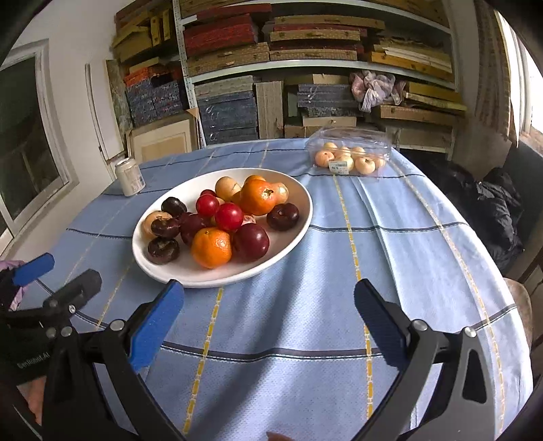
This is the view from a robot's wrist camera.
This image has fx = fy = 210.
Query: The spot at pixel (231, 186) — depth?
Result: Approx. 29.7 cm
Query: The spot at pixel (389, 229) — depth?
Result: Approx. 25.8 cm
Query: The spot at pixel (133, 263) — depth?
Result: Approx. 26.2 cm
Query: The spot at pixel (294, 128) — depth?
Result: Approx. 123.8 cm
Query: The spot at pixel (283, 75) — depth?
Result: Approx. 112.8 cm
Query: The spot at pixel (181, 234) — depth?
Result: Approx. 24.7 cm
